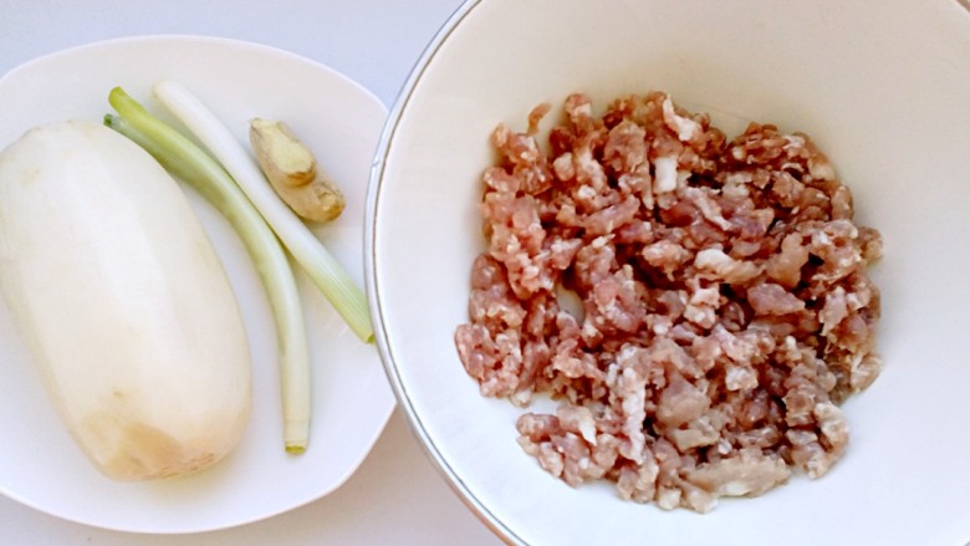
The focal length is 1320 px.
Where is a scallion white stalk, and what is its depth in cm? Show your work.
Pixel: (254, 241)
Endpoints: (117, 87), (306, 445)
Size in the image = √((306 - 117)² + (445 - 87)²) = 405 px
Physical size ≈ 16.2 cm
Depth = focal length · physical size / size in the image = 1320 · 16.2 / 405 = 52.8 cm
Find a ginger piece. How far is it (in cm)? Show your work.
Pixel: (295, 172)
Endpoints: (251, 120), (332, 219)
Size in the image = √((332 - 251)² + (219 - 120)²) = 128 px
Physical size ≈ 5.1 cm
Depth = focal length · physical size / size in the image = 1320 · 5.1 / 128 = 52.6 cm
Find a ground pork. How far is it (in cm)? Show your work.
Pixel: (672, 301)
Endpoints: (493, 141), (847, 439)
Size in the image = √((847 - 493)² + (439 - 141)²) = 463 px
Physical size ≈ 16.5 cm
Depth = focal length · physical size / size in the image = 1320 · 16.5 / 463 = 47.0 cm
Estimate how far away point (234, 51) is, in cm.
53.6
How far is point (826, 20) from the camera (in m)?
0.46
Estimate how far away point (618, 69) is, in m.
0.48
